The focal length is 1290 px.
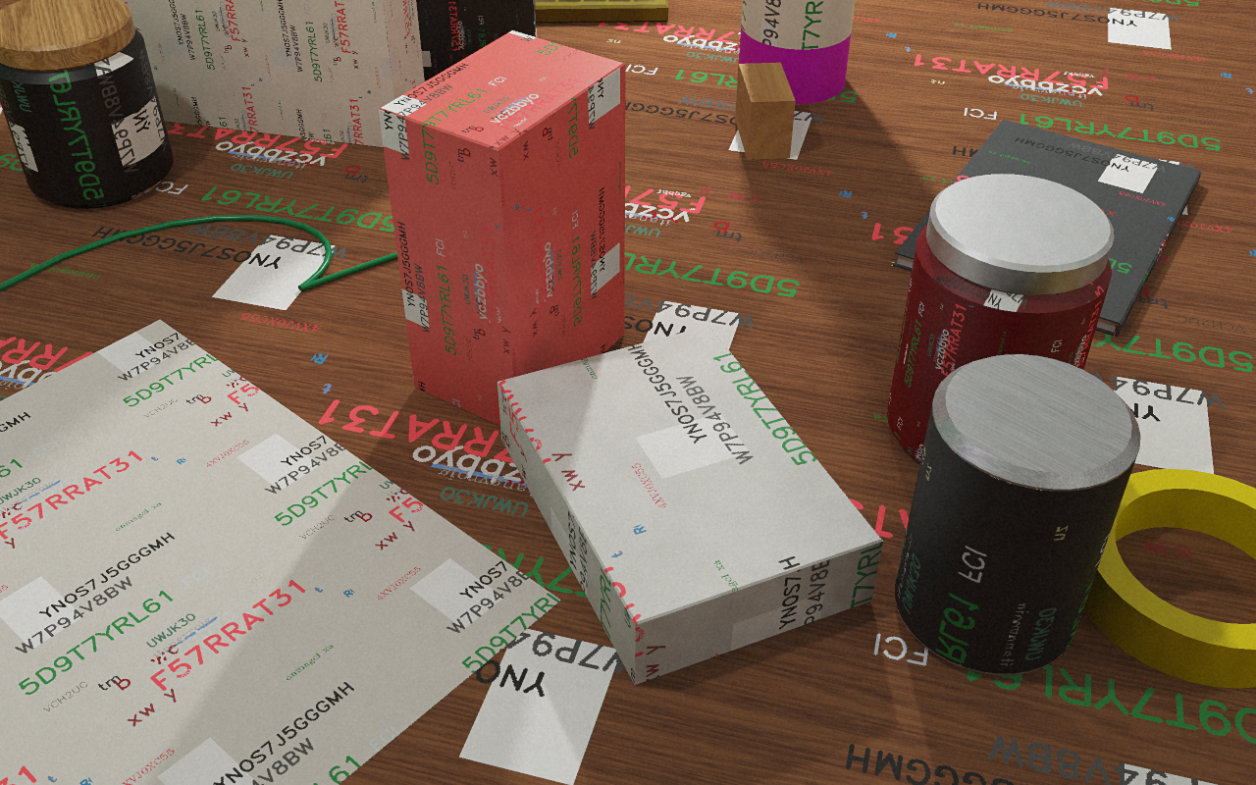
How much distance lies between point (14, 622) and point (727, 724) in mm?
295

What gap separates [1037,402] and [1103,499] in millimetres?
43

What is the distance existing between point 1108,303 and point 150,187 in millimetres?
562

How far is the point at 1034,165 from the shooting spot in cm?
80.5

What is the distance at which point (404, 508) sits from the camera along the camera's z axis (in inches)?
22.95

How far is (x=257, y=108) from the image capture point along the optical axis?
2.748 feet

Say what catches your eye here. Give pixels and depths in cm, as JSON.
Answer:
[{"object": "can", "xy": [1012, 510], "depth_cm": 45.3}]

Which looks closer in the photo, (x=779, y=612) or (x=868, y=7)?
(x=779, y=612)

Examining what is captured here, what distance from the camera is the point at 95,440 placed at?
0.617m

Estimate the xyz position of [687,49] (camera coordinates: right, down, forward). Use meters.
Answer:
(0.044, -0.253, 0.951)

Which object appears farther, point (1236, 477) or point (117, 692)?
point (1236, 477)

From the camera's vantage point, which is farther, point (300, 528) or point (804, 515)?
point (300, 528)

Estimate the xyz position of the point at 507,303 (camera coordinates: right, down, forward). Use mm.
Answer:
(-53, -39, 572)

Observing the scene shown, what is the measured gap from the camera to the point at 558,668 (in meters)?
0.515

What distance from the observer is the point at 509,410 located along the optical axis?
0.586m

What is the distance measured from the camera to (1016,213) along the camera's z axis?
0.550 metres

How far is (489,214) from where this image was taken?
547 millimetres

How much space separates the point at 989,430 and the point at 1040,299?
95 millimetres
